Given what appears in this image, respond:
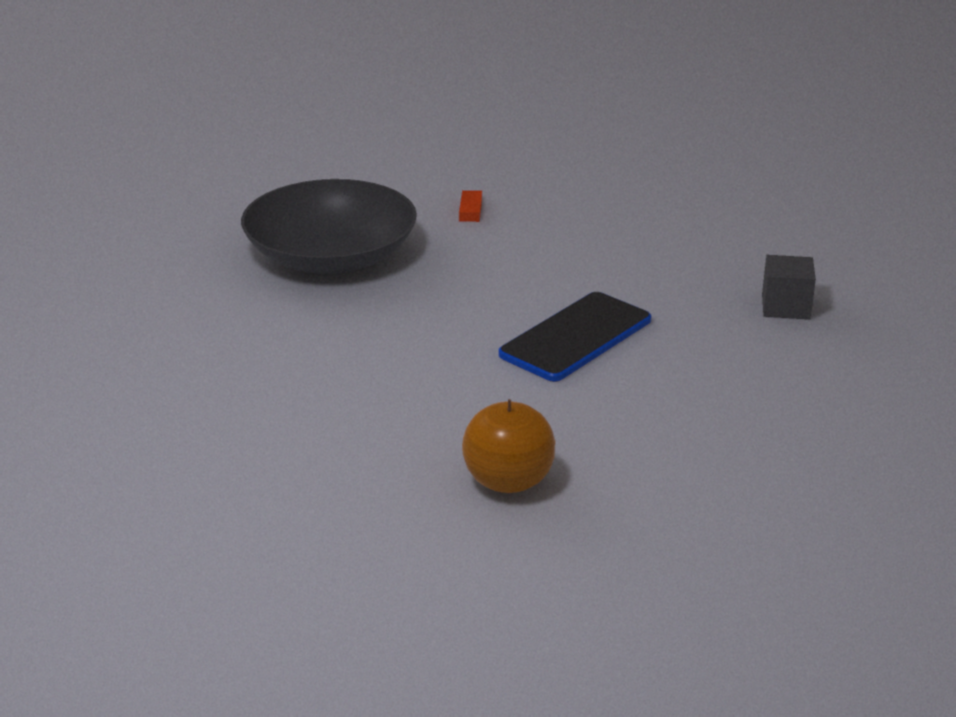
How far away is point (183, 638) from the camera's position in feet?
3.455

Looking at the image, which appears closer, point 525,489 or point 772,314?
point 525,489

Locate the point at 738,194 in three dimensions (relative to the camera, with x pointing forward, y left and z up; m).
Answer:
(1.636, -0.273, 0.172)

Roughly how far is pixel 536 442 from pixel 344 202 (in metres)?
0.499

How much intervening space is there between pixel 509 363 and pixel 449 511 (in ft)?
0.706

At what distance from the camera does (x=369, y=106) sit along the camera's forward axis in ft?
6.029

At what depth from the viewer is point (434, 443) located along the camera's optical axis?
49.12 inches

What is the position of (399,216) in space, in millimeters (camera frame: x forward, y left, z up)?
(1536, 78, 140)

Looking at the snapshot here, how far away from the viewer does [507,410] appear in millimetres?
1171

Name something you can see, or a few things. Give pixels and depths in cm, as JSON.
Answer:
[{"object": "block", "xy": [470, 205], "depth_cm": 158.9}, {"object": "cube", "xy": [788, 287], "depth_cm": 139.9}]

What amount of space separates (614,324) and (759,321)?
0.440 ft

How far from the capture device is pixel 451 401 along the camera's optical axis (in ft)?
4.264

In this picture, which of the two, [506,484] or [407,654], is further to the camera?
[506,484]

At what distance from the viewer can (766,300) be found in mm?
1409

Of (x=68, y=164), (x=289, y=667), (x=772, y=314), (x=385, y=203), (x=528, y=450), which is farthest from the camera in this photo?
(x=68, y=164)

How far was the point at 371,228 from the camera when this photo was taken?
1551 millimetres

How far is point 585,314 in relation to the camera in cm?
140.7

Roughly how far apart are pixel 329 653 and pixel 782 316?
58.0 centimetres
